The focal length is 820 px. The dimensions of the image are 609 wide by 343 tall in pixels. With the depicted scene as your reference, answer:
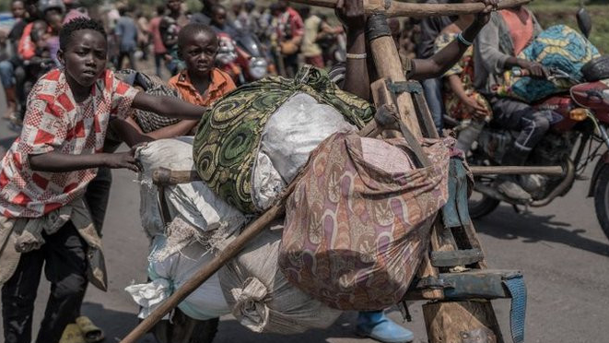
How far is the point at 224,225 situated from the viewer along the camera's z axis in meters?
3.13

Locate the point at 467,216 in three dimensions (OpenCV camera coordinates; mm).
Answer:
(540, 148, 2760)

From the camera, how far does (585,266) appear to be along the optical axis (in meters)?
5.46

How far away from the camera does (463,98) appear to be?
594 centimetres

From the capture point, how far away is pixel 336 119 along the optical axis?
2.94 metres

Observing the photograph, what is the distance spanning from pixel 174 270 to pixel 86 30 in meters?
1.11

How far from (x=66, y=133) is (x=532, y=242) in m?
3.71

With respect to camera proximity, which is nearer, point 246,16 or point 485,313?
point 485,313

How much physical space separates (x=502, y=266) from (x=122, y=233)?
297cm

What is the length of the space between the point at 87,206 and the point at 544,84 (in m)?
3.33

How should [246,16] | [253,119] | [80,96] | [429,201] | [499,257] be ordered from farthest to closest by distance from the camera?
1. [246,16]
2. [499,257]
3. [80,96]
4. [253,119]
5. [429,201]

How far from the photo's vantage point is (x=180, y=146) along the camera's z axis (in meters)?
3.43

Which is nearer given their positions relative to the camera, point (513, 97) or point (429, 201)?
point (429, 201)

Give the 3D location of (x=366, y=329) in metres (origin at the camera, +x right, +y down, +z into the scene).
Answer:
(0.33, 0.84, 4.40)

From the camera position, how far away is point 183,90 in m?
4.42

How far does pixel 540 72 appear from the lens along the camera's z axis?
557 cm

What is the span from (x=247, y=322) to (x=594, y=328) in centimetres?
223

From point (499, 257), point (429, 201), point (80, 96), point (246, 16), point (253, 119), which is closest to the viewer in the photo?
point (429, 201)

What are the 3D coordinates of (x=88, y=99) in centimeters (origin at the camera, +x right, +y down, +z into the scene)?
(-96, -32, 363)

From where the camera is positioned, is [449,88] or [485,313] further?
[449,88]

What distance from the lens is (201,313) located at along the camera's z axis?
3497mm

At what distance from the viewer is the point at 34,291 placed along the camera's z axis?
386 centimetres

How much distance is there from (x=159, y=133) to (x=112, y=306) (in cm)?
157
